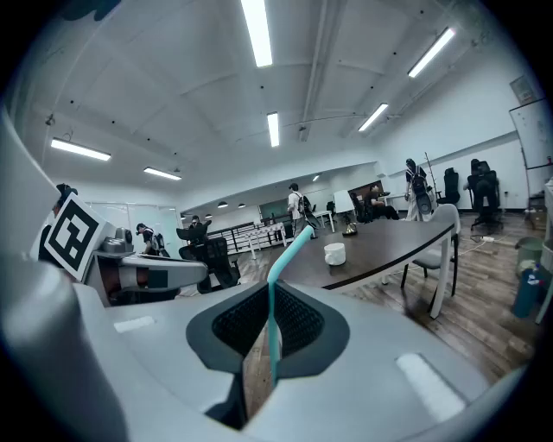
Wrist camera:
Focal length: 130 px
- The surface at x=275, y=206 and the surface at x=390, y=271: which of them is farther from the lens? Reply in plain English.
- It's the surface at x=275, y=206.
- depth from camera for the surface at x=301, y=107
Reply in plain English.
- Depth: 2.7m.
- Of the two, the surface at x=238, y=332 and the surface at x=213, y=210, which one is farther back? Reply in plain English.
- The surface at x=213, y=210 is the more distant one.
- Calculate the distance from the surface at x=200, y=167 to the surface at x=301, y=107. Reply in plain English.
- Around 3.9m.
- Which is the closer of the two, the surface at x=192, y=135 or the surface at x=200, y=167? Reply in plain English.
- The nearer one is the surface at x=192, y=135.
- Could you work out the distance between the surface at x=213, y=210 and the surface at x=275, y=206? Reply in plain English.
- Straight line: 2.6m.
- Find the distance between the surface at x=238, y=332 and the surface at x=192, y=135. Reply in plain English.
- About 4.3m, straight-line.
